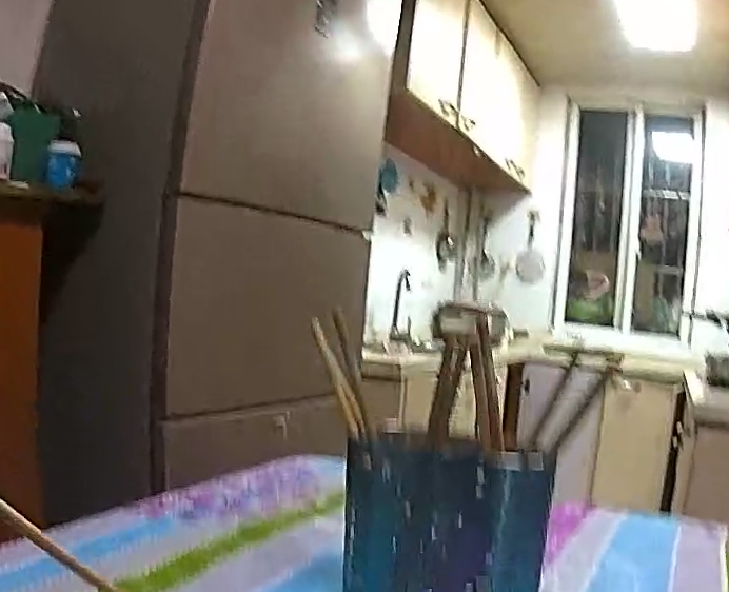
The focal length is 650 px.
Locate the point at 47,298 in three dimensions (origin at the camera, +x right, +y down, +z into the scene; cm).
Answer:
(-62.9, -2.1, 118.7)

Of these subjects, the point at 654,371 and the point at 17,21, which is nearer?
the point at 17,21

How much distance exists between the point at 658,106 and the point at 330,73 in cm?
279.6

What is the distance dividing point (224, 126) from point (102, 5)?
19.28 inches

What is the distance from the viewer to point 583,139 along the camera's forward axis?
11.752 ft

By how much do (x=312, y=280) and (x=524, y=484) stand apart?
912mm

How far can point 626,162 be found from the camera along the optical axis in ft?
11.40

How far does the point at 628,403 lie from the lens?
2.84m

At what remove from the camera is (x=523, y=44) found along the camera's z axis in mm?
3084

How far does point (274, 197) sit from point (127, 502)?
1.944ft

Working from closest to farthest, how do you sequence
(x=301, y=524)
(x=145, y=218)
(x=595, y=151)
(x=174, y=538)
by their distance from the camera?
(x=174, y=538)
(x=301, y=524)
(x=145, y=218)
(x=595, y=151)

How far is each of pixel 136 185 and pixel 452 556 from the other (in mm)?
866

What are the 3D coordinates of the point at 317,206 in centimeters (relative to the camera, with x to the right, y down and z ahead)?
(-9.3, -17.6, 127.2)

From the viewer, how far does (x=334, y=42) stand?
4.151 feet

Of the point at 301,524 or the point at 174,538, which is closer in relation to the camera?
the point at 174,538

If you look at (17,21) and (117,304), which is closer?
(117,304)

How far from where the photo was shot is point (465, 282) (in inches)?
145.91

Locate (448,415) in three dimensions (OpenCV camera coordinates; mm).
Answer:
(53, 75, 403)

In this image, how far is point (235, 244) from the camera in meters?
1.09

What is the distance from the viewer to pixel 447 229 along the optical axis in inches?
138.70

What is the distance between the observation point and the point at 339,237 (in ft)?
4.41

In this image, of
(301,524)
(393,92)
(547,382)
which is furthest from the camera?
(547,382)

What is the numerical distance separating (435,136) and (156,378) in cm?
192.7
